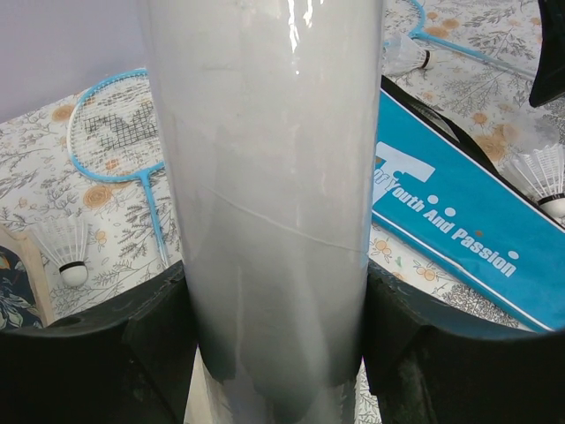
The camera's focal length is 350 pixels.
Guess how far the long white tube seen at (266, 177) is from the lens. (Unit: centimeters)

7.6

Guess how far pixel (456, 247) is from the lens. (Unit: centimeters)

37.1

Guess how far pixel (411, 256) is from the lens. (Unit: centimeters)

39.0

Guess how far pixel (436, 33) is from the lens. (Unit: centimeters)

59.6

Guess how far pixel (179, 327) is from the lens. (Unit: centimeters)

10.6

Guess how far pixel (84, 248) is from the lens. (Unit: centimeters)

40.9

